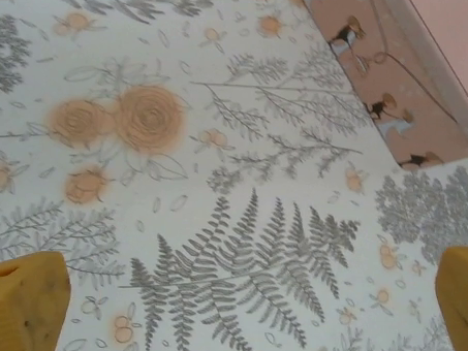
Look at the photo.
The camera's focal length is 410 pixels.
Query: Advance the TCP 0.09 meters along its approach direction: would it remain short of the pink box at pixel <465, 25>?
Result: yes
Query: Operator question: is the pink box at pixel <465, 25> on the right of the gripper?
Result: yes
